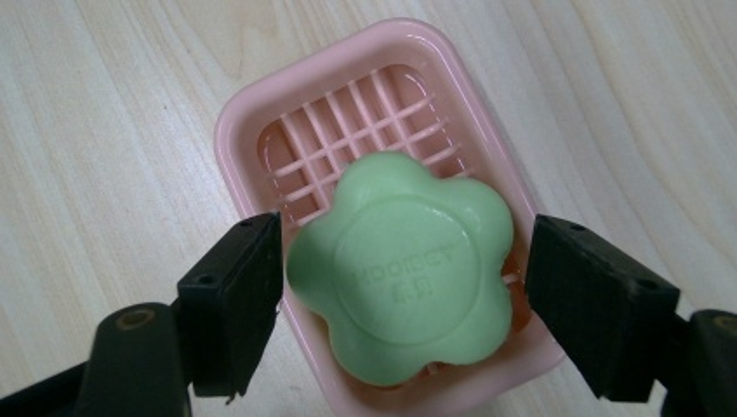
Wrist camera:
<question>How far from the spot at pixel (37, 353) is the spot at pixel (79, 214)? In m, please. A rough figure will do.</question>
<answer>~0.06 m</answer>
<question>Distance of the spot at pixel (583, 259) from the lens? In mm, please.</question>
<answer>The camera is 75 mm from the spot at pixel (583, 259).</answer>
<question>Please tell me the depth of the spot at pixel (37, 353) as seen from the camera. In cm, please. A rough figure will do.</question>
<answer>The camera is 15 cm from the spot at pixel (37, 353).</answer>
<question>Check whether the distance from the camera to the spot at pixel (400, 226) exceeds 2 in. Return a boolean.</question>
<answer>True</answer>
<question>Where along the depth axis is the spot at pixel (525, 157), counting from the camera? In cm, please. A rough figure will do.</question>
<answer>15 cm from the camera.</answer>
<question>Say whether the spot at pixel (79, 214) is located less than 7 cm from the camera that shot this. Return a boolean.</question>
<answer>False</answer>
